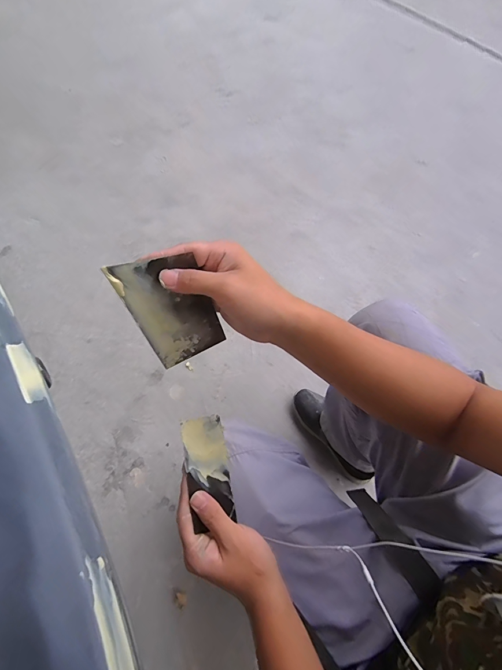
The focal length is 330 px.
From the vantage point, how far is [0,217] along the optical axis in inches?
39.17

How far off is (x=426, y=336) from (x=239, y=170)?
1.080 metres

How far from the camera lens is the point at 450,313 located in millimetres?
1084

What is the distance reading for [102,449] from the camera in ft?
2.548

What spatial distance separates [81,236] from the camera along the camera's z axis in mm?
1039

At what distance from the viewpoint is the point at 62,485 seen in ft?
0.835

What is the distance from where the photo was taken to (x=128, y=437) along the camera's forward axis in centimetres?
79.8

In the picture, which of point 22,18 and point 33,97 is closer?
point 33,97

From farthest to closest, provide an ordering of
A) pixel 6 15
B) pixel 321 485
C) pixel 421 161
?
1. pixel 6 15
2. pixel 421 161
3. pixel 321 485

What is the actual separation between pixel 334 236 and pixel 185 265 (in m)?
0.964

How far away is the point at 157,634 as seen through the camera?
64.3 cm

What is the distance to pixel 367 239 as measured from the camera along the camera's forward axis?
1167 millimetres

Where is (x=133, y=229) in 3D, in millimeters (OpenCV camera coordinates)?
(-384, -343, 1071)

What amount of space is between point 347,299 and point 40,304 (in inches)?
36.46

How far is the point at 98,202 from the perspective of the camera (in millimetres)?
1066

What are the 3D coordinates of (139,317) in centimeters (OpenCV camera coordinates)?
(-10.6, -1.6, 31.0)

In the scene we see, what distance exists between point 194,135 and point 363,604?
146.2 cm

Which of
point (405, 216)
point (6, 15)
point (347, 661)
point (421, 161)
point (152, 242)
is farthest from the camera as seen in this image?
point (6, 15)

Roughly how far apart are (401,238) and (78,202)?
43.87 inches

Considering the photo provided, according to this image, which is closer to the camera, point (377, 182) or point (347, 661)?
point (347, 661)

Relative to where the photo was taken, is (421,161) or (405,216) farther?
(421,161)

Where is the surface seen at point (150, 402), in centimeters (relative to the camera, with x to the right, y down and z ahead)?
(-25.7, 17.4, 84.1)

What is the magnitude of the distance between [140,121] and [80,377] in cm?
108.7
